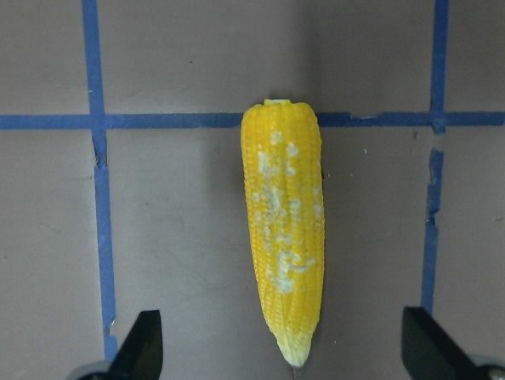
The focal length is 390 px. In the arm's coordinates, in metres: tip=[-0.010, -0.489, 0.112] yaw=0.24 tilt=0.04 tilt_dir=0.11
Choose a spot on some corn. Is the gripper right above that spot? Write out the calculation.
Corn: at (280, 141)
Where the gripper would land: (263, 251)
Gap right in the picture ≈ 0.011 m
Gap up in the picture ≈ 0.069 m
Picture right, in the arm's axes = (cos(yaw), sin(yaw)) = (cos(0.24), sin(0.24)) = (0.971, 0.238)
Picture up, in the arm's axes = (-sin(yaw), cos(yaw)) = (-0.238, 0.971)
Move = gap right × picture right + gap up × picture up = 0.011 × (0.971, 0.238) + 0.069 × (-0.238, 0.971) = (-0.006, 0.070) m
Goal = tip + move = (-0.010, -0.489) + (-0.006, 0.070) = (-0.016, -0.419) m
Distance to move = √((-0.006)² + 0.070²) = 0.070 m
Lined up (within 0.02 m)? 0.070 ≥ 0.02, so no
